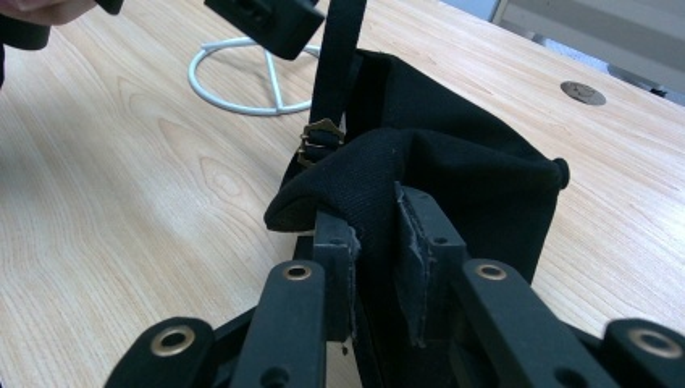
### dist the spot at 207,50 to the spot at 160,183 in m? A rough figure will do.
approx. 0.17 m

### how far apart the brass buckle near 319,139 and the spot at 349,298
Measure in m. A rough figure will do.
approx. 0.11 m

